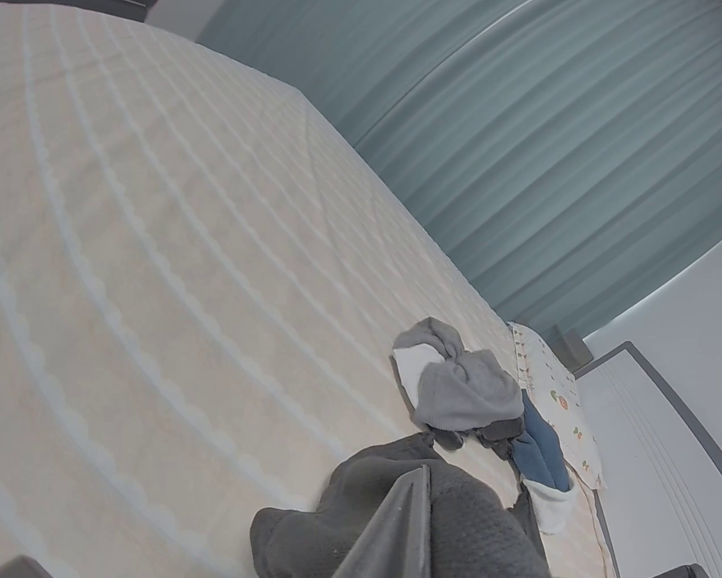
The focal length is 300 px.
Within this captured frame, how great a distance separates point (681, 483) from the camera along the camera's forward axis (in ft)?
1.30

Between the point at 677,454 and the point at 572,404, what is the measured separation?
0.40 meters

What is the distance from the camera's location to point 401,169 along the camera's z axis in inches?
60.35

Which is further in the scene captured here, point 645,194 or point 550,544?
point 645,194

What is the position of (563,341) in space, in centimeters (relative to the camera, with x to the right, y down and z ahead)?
(111.1, 27.4, 135.7)

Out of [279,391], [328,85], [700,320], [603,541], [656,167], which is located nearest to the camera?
[279,391]

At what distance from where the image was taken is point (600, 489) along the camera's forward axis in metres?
0.61

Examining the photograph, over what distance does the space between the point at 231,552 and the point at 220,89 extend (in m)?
0.89

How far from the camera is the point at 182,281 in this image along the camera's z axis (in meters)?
0.29

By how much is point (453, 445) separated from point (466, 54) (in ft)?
5.62

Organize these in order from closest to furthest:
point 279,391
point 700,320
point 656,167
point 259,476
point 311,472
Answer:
point 259,476, point 311,472, point 279,391, point 700,320, point 656,167

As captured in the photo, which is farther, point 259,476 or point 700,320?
point 700,320

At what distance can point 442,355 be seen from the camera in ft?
1.57

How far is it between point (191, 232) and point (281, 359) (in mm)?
186

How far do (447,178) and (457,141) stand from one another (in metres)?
0.20

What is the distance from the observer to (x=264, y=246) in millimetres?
419

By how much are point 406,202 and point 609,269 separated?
118.6 centimetres

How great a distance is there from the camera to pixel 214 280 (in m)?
0.32

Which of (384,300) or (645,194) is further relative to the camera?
(645,194)

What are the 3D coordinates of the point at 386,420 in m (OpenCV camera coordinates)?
(0.028, 0.167, 0.353)

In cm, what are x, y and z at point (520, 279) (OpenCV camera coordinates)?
(86.2, -7.0, 145.1)

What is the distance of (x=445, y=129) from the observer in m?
1.39

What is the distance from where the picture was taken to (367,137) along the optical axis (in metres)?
1.55
